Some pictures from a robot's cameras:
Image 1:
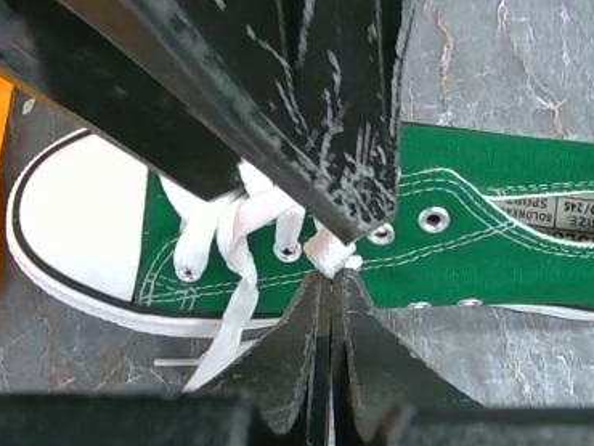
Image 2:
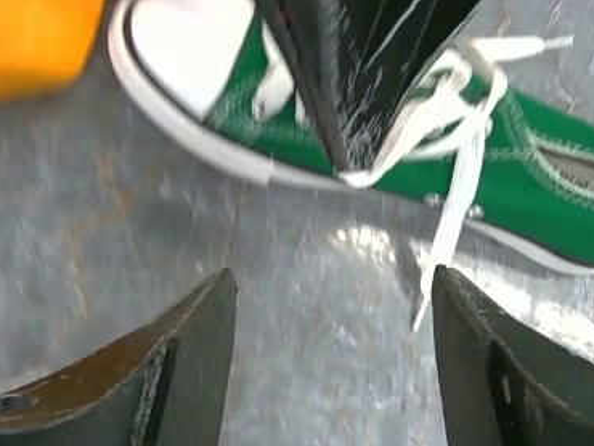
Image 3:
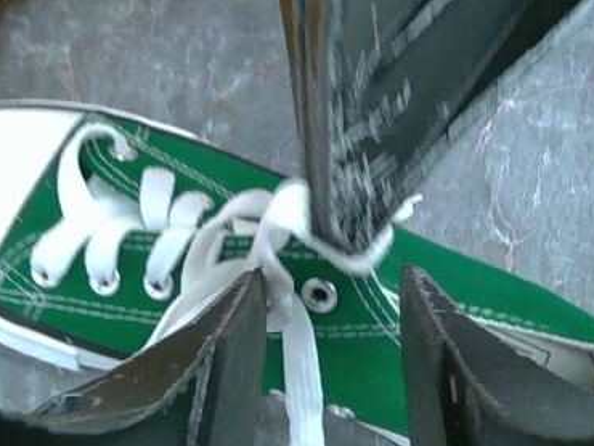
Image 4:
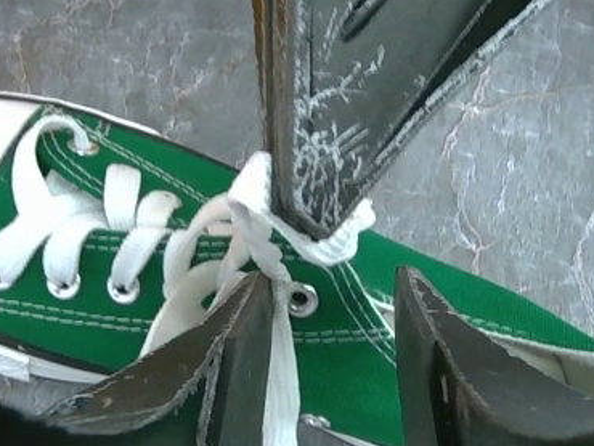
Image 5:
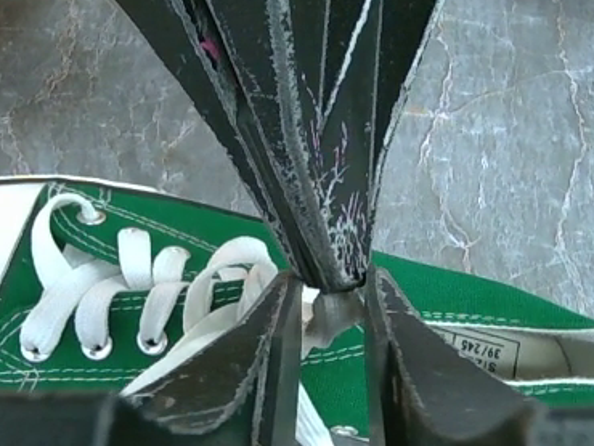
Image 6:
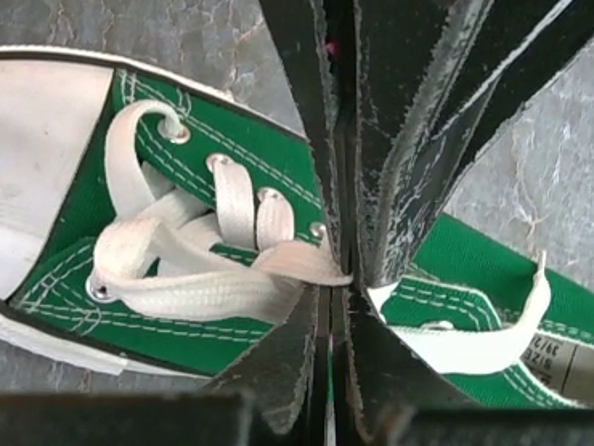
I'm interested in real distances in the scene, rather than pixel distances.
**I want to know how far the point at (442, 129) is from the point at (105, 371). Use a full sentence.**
Measured point to point, the point at (442, 129) and the point at (105, 371) are 5.5 inches apart.

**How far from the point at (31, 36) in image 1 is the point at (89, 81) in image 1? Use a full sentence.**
In the real scene, the point at (89, 81) in image 1 and the point at (31, 36) in image 1 are separated by 0.5 inches, point to point.

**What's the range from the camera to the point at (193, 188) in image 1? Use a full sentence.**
The depth of the point at (193, 188) in image 1 is 5.5 inches.

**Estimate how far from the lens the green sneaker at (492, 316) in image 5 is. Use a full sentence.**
The picture puts the green sneaker at (492, 316) in image 5 at a depth of 8.0 inches.

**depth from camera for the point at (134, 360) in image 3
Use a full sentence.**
The scene depth at the point at (134, 360) in image 3 is 3.7 inches.

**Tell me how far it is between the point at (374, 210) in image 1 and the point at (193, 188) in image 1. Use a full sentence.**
The distance of the point at (374, 210) in image 1 from the point at (193, 188) in image 1 is about 1.8 inches.

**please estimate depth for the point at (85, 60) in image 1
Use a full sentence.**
Relative to the camera, the point at (85, 60) in image 1 sits at a depth of 4.3 inches.

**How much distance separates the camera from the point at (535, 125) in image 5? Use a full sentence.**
The estimated depth of the point at (535, 125) in image 5 from the camera is 12.0 inches.

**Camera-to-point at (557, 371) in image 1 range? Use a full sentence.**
The distance from the camera to the point at (557, 371) in image 1 is 9.7 inches.

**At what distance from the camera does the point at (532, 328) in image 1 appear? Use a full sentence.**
The point at (532, 328) in image 1 appears at a camera distance of 9.9 inches.

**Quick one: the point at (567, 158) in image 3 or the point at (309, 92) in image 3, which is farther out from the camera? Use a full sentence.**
Between the point at (567, 158) in image 3 and the point at (309, 92) in image 3, the one that lies farther from the camera is the point at (567, 158) in image 3.

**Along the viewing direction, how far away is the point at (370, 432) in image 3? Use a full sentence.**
Relative to the camera, the point at (370, 432) in image 3 sits at a depth of 8.7 inches.

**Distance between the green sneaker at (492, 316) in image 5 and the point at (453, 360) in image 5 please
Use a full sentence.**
From the green sneaker at (492, 316) in image 5 to the point at (453, 360) in image 5 it is 4.7 inches.

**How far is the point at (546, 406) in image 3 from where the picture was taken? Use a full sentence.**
Seen from the camera, the point at (546, 406) in image 3 lies at a depth of 2.8 inches.

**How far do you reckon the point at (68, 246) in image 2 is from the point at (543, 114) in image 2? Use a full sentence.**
Going straight from the point at (68, 246) in image 2 to the point at (543, 114) in image 2 covers 8.5 inches.

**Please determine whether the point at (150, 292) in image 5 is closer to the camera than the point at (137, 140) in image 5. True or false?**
True.

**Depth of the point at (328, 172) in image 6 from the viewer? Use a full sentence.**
The depth of the point at (328, 172) in image 6 is 4.3 inches.

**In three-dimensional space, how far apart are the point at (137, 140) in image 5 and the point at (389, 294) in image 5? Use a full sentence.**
The point at (389, 294) in image 5 lies at a distance from the point at (137, 140) in image 5 of about 7.4 inches.

